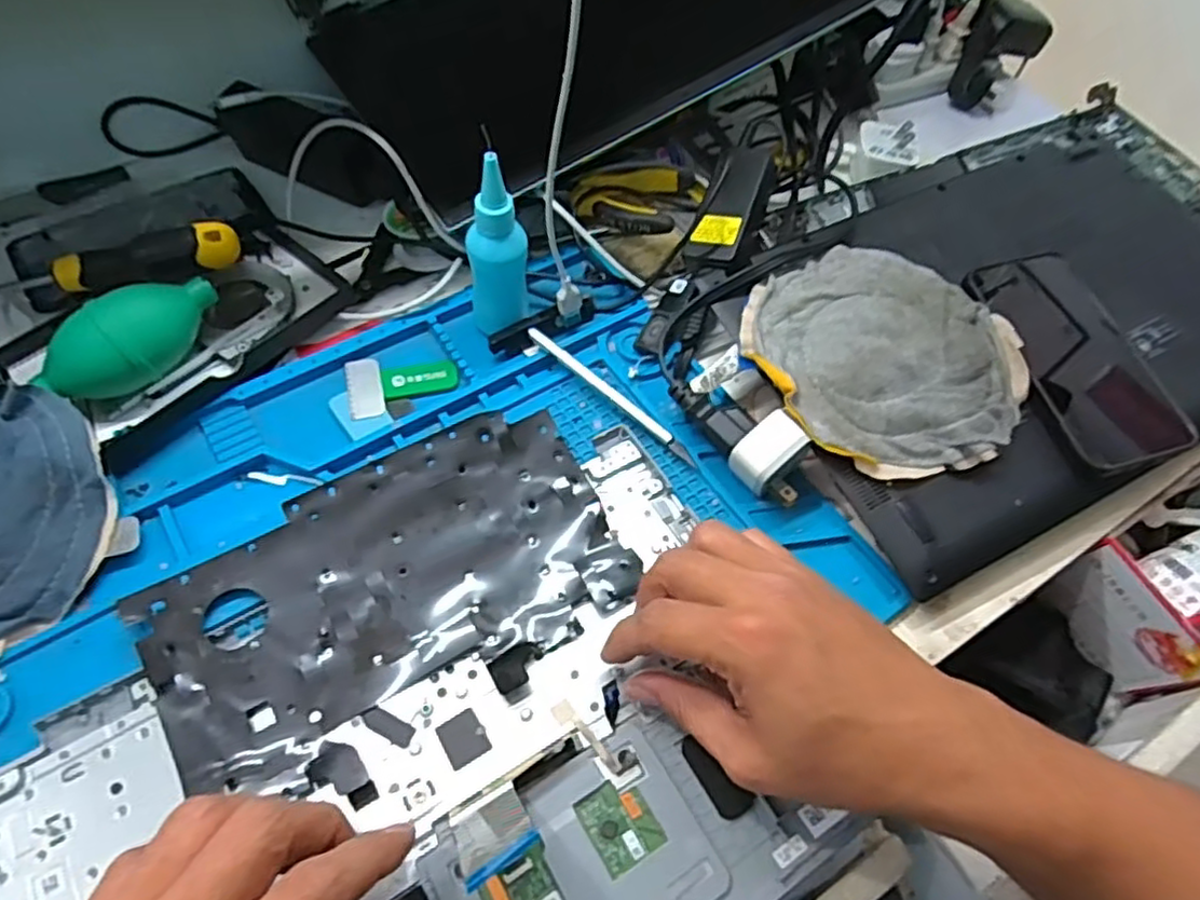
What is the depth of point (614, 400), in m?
0.439
